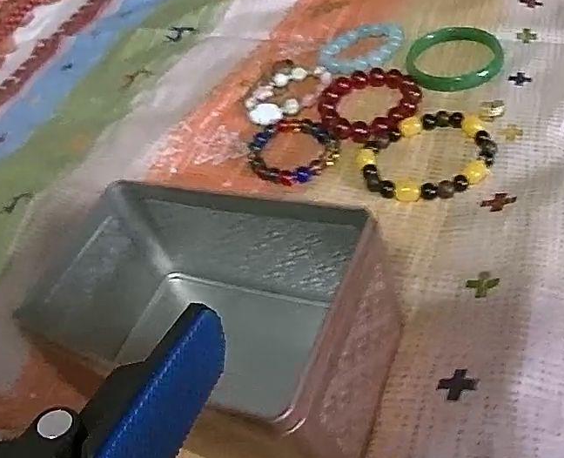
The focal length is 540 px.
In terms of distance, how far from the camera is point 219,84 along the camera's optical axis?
1.384 ft

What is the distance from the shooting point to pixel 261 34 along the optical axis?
0.47m

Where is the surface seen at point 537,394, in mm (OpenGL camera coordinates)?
(97, -69, -188)

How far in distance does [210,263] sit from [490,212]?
5.83 inches

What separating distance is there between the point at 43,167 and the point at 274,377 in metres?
0.28

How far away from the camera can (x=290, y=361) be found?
0.795 ft

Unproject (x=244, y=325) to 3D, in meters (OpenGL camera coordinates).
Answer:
(-0.020, -0.047, -0.262)

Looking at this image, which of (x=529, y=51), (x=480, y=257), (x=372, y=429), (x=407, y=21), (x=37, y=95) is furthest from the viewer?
(x=37, y=95)

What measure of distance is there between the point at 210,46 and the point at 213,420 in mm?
384

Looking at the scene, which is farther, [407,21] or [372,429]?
[407,21]

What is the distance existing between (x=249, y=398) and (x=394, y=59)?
273mm

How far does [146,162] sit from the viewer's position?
0.37 m

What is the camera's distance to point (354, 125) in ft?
1.11

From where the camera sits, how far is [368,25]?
16.74 inches

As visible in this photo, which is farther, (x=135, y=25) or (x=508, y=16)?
(x=135, y=25)

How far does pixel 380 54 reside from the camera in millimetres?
389

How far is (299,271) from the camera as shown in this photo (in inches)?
9.51

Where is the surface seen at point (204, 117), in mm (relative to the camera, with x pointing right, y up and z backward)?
(-60, 80, -393)

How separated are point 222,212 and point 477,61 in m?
0.23

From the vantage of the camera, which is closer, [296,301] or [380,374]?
[380,374]

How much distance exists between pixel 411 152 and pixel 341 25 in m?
0.18

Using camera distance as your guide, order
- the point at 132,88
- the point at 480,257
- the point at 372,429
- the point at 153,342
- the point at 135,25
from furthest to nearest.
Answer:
the point at 135,25 → the point at 132,88 → the point at 153,342 → the point at 480,257 → the point at 372,429

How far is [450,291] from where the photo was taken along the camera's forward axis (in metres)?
0.24
